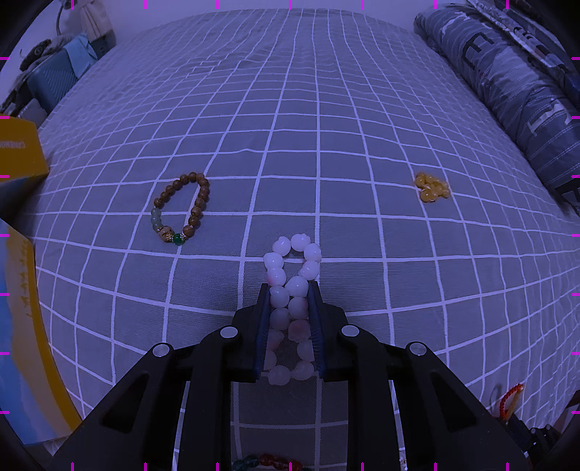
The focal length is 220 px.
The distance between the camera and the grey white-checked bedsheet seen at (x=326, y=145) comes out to 20.7 centimeters.
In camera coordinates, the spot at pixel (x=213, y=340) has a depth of 6.9 centimeters.
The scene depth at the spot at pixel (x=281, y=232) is 15.7 centimeters.
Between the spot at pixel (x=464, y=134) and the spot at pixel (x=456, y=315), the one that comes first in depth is the spot at pixel (x=456, y=315).
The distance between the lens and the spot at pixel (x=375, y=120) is 24.1 centimeters.
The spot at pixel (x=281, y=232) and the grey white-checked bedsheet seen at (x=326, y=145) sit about 11.0 centimeters from each other.
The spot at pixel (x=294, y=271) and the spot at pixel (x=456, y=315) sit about 13.4 centimeters from each other.
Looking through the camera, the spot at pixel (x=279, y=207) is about 16.8 centimeters away.
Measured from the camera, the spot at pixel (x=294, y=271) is 14.1 centimeters away.
